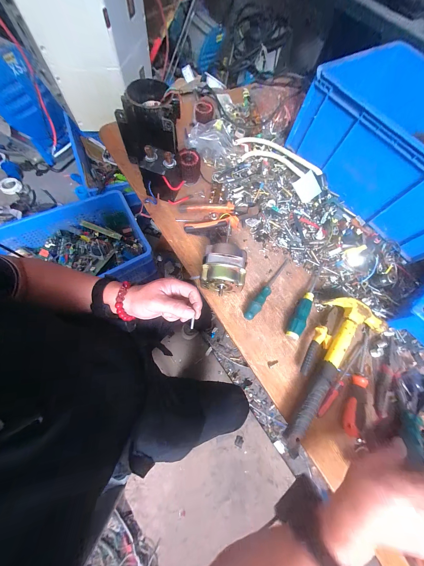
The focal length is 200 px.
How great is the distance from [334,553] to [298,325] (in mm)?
282

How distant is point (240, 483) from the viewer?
88.7cm

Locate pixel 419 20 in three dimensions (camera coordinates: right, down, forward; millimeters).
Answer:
(667, -840, 643)

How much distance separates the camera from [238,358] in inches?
42.28

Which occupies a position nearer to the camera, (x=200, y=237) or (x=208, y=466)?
(x=200, y=237)

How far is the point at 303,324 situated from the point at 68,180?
5.071 feet

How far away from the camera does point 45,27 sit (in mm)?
602

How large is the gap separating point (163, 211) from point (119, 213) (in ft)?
2.021

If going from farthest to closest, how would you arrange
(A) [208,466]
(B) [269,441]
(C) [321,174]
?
(B) [269,441] → (A) [208,466] → (C) [321,174]

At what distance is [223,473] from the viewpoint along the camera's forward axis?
0.866 m

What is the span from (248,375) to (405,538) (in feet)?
2.738

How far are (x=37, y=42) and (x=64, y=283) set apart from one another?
92.9 cm

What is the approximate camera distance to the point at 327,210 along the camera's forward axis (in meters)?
0.513

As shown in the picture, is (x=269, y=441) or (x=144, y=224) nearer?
(x=269, y=441)

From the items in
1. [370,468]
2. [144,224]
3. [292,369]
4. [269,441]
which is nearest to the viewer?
[370,468]

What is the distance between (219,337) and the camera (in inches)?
43.09

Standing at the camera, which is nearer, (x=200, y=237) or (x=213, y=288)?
(x=213, y=288)

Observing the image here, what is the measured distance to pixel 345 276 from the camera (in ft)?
1.535

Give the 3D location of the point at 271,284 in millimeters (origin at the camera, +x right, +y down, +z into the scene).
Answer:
(134, 3, 455)

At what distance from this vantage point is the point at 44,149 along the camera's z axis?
1141 millimetres

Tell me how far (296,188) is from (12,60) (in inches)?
52.21

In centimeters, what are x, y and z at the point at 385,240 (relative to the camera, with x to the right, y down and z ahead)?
(43.5, -10.6, 50.1)

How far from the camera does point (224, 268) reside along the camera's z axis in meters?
0.369
